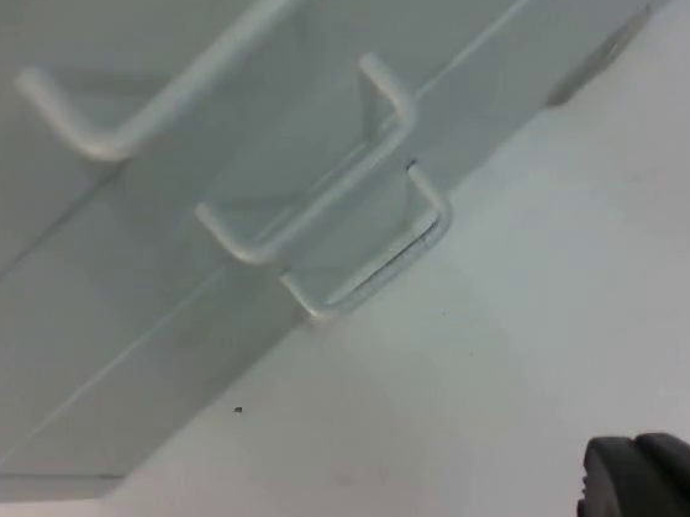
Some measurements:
**Question:** Please tell me the depth of point x=43, y=337 as seen from the camera. Answer in cm. Return JSON.
**Answer:** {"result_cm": 23.0}

**Question:** What's the distance between point x=562, y=67 and point x=79, y=480 in cm? Return JSON.
**Answer:** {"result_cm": 27.8}

**Question:** Please report the distance between the lens and point x=562, y=67. Answer in cm. Return JSON.
**Answer:** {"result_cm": 34.0}

**Question:** From the camera's point of view, is point x=373, y=112 more than 10 cm away? Return JSON.
**Answer:** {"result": true}

